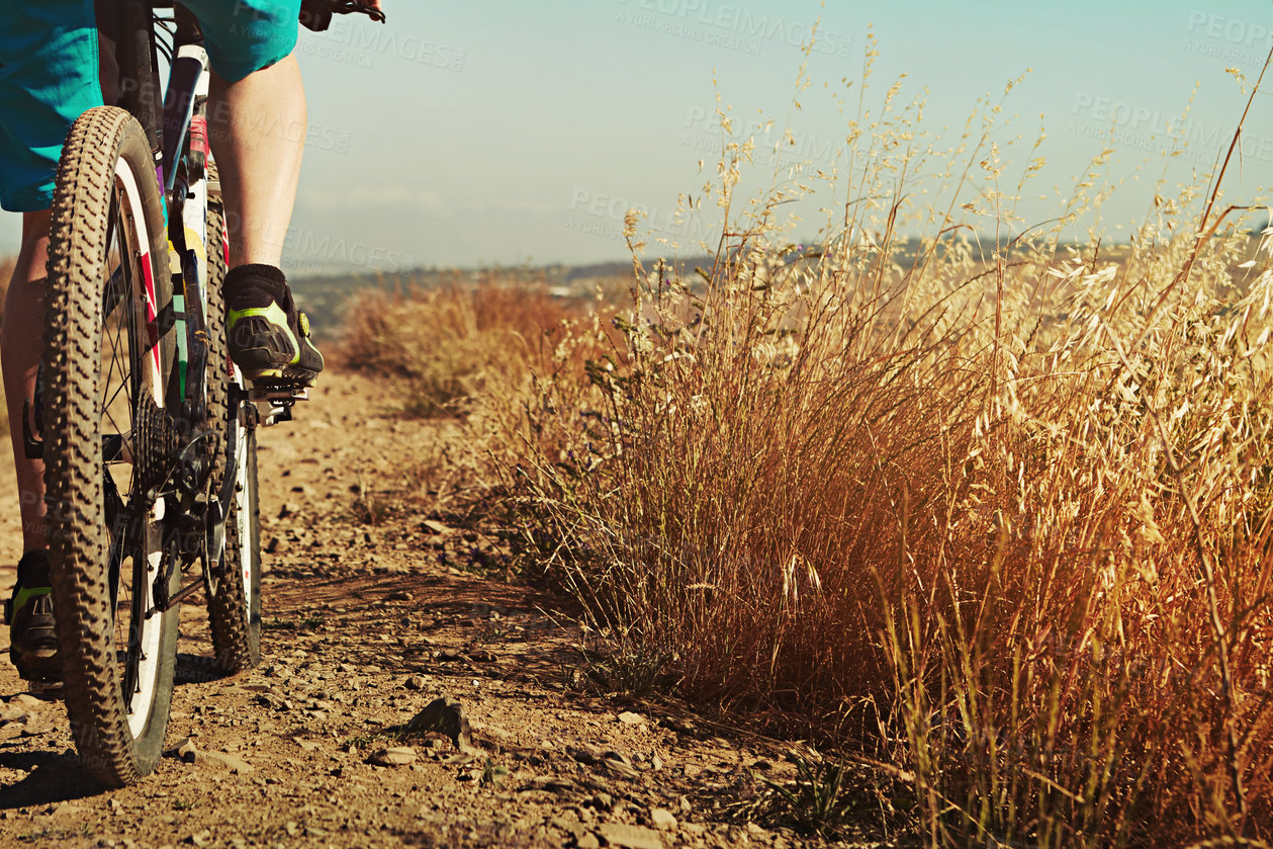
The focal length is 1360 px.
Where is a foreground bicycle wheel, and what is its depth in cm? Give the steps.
Position in the image: (110, 446)
Edge pixels: (100, 108), (116, 784)
Span in pixels = √((116 − 100)² + (784 − 108)²) = 676 px
Real span ≈ 63.5 cm
Depth = focal length × real span / span in pixels = 1360 × 63.5 / 676 = 127.8 cm
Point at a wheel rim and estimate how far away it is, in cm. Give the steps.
Position in the image: (131, 458)
Edge pixels: (121, 158), (138, 739)
Span in pixels = √((138 − 121)² + (739 − 158)²) = 581 px
Real span ≈ 61.1 cm
Depth = focal length × real span / span in pixels = 1360 × 61.1 / 581 = 143.0 cm
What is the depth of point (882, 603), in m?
1.635
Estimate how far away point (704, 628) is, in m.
1.694
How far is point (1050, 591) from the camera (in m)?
1.389
